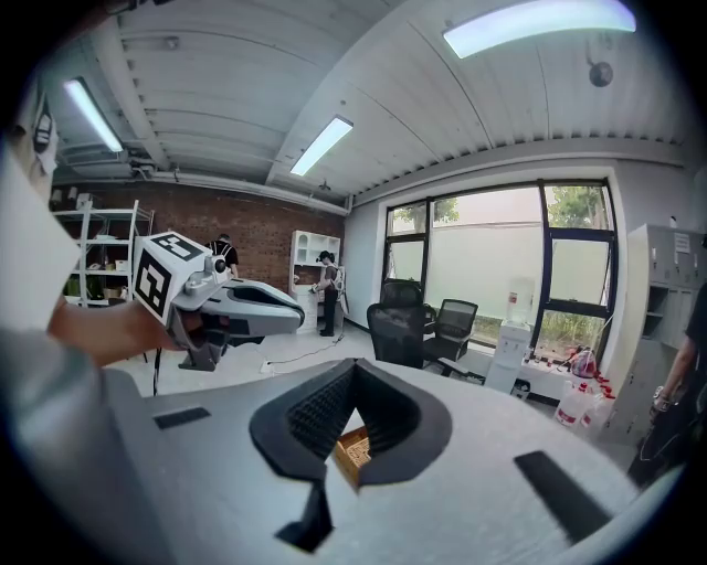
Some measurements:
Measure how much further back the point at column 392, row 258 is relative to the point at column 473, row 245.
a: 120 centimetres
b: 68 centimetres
a

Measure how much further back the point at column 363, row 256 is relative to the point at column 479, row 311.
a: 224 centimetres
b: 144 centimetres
b

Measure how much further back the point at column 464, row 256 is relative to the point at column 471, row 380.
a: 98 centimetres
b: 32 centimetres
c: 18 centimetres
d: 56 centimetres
d

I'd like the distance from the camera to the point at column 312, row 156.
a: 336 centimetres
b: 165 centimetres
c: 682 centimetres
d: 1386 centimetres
b

